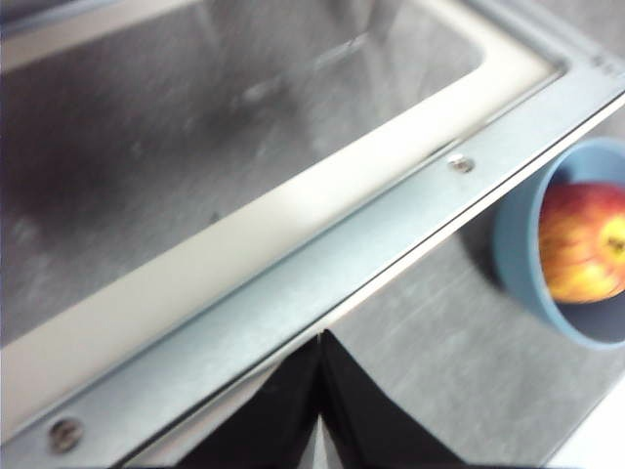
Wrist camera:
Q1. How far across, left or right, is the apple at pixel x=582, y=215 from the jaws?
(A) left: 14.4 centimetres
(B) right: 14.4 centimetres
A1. B

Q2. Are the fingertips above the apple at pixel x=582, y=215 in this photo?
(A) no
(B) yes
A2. A

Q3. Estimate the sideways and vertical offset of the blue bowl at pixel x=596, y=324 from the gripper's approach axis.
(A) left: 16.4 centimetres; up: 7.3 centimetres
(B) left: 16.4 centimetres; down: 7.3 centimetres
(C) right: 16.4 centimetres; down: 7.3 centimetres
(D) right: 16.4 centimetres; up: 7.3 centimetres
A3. C

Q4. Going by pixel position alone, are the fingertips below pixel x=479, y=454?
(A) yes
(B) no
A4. B

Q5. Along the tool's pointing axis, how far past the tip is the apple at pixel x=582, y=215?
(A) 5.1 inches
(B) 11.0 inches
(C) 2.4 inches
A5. A

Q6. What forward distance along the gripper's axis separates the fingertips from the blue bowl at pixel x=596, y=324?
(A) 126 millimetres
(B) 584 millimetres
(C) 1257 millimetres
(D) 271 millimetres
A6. A

